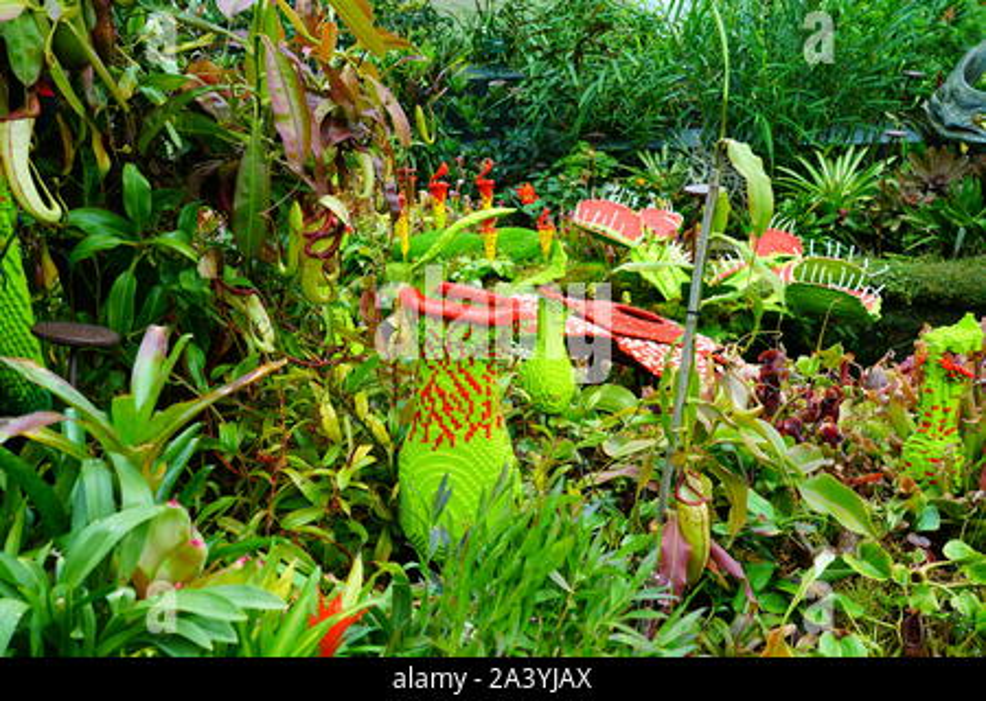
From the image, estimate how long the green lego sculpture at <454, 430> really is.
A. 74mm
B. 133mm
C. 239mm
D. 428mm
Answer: D.
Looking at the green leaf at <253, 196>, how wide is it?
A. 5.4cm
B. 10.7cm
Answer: A.
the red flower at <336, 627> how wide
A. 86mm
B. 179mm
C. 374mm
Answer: A.
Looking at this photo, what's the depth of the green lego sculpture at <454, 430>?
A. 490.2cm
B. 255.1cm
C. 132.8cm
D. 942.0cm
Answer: B.
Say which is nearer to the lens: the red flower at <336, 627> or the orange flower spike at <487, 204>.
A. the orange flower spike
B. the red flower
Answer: B.
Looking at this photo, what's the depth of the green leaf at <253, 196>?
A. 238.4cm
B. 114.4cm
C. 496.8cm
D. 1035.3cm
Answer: A.
